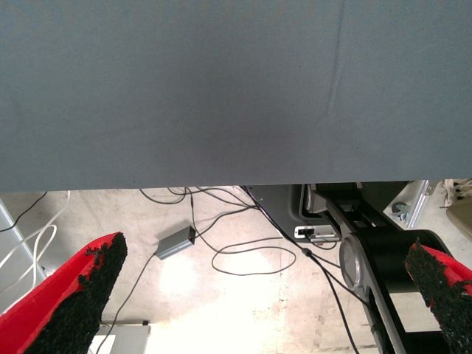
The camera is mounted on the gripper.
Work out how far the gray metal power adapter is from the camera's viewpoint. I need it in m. That's 1.431 m.
